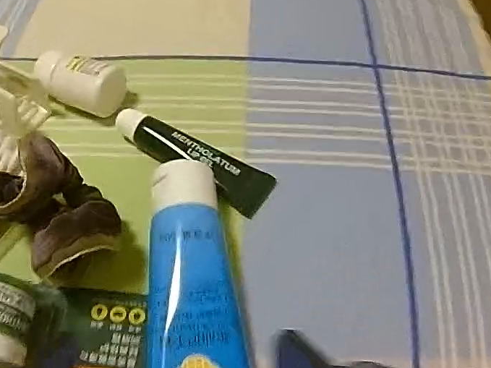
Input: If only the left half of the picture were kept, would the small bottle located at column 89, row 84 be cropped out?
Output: no
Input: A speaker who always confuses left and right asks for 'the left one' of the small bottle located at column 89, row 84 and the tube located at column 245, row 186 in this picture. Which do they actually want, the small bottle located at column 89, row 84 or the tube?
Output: the tube
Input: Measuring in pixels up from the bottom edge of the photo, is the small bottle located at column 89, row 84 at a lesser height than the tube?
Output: no
